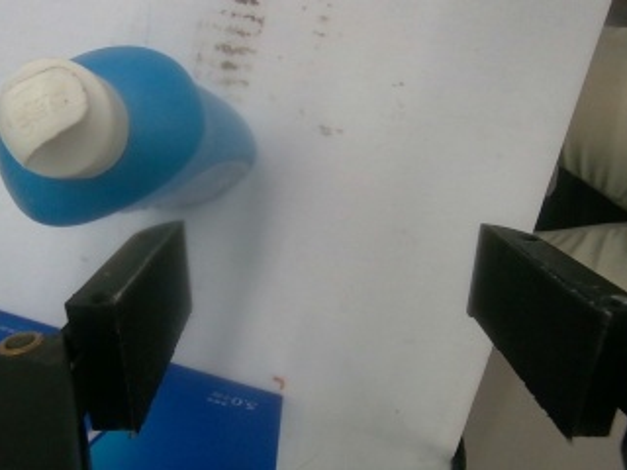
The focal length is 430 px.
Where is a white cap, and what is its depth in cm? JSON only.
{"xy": [61, 112], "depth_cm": 10.6}
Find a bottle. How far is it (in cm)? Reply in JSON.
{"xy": [118, 136], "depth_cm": 12.1}
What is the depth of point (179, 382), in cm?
29.3
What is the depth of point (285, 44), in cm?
29.1
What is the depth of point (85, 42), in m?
0.294
